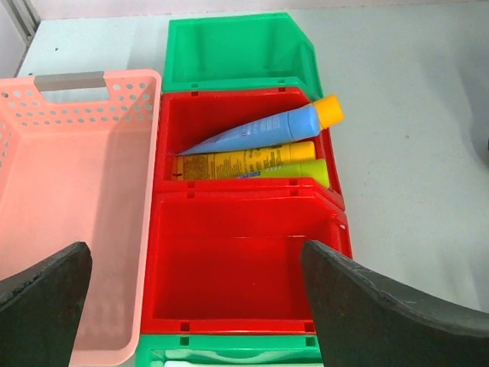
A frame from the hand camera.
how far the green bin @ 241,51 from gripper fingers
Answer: Roughly 0.386 m.
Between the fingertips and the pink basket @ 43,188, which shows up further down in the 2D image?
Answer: The fingertips.
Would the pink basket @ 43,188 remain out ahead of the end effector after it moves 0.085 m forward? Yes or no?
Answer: Yes.
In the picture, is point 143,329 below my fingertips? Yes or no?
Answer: Yes.
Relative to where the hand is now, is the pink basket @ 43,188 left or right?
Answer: Left.
